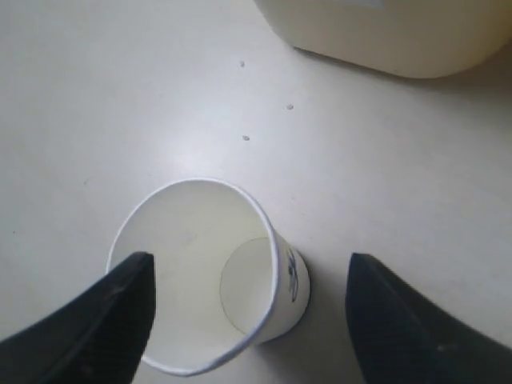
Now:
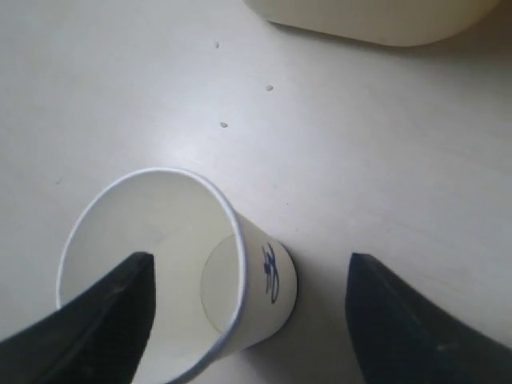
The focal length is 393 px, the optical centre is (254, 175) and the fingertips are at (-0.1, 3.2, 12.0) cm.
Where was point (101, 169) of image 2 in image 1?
[128, 173]
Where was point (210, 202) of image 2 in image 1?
[244, 210]
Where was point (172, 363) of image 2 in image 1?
[192, 354]
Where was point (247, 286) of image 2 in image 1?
[278, 285]
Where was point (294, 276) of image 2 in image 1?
[307, 279]
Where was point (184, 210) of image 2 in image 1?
[215, 215]
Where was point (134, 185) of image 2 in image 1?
[176, 192]
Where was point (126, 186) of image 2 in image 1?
[168, 193]
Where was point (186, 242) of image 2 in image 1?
[211, 245]
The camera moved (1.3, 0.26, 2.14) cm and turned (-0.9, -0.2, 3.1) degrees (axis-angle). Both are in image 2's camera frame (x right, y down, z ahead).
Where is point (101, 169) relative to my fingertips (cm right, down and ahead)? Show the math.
Match in image 1: (128, 173)
Lens distortion: small
Corrected for the turn = (128, 173) rotated by (0.9, 0.2, -3.1) degrees = (129, 174)
Disparity in x = 129 - 101 = 28 px
Pixels from centre = 129 - 254 = -125 px
Depth = (focal length * move right - pixels from centre * move ahead) / disparity = (393 * 1.3 - (-125) * 2.14) / 28 = (510.9 - (-267.5)) / 28 = 778.4 / 28 = 27.8 cm
Right of the camera = (x - centre x) * depth / focal length = (101 - 254) * 27.8 / 393 = -10.8 cm
Down from the camera = (y - centre y) * depth / focal length = (169 - 175) * 27.8 / 393 = -0.4 cm
From the fingertips = (right, down, depth) - fingertips = (-10.8, -0.4, 27.8) - (-0.1, 3.2, 12.0) = (-10.7, -3.6, 15.8) cm
Between the fingers? no
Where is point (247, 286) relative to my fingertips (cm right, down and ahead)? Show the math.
Match in image 1: (278, 285)
Lens distortion: small
Corrected for the turn = (278, 285) rotated by (0.9, 0.2, -3.1) degrees = (285, 277)
Disparity in x = 285 - 247 = 38 px
Pixels from centre = 285 - 254 = 31 px
Depth = (focal length * move right - pixels from centre * move ahead) / disparity = (393 * 1.3 - 31 * 2.14) / 38 = (510.9 - 66.34) / 38 = 444.56 / 38 = 11.7 cm
Right of the camera = (x - centre x) * depth / focal length = (247 - 254) * 11.7 / 393 = -0.2 cm
Down from the camera = (y - centre y) * depth / focal length = (286 - 175) * 11.7 / 393 = 3.3 cm
From the fingertips = (right, down, depth) - fingertips = (-0.2, 3.3, 11.7) - (-0.1, 3.2, 12.0) = (-0.1, 0.1, -0.3) cm
Between the fingers? yes
